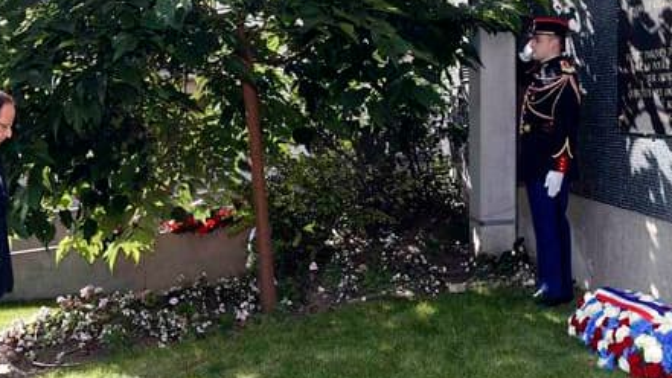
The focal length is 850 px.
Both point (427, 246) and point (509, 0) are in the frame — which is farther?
point (427, 246)

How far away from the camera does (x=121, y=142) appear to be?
22.2 ft

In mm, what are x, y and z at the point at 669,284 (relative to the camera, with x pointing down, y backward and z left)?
(643, -5795, -2263)

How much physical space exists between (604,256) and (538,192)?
2.47ft

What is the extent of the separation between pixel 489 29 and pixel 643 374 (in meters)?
3.22

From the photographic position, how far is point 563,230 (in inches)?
260

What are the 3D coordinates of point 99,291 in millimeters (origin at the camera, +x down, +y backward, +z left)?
(1075, -9017, 2481)

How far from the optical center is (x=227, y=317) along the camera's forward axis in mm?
7661

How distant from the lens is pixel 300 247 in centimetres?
855

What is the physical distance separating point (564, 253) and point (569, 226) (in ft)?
0.94

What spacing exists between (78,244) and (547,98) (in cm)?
430

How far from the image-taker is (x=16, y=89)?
6043 mm

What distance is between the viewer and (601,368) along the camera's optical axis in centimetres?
520

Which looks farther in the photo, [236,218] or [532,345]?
[236,218]

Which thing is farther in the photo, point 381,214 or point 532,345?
point 381,214

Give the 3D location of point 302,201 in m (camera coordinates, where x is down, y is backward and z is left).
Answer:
(0.13, -8.63, 0.34)

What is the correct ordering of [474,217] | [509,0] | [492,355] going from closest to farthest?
1. [492,355]
2. [509,0]
3. [474,217]

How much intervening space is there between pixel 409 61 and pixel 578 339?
2438 mm

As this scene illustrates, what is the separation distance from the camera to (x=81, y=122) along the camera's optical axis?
5757mm

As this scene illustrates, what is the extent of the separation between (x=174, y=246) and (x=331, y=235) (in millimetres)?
2234

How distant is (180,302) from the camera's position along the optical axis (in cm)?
824

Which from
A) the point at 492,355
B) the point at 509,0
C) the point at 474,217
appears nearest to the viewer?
the point at 492,355

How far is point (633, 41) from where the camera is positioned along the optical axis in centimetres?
621
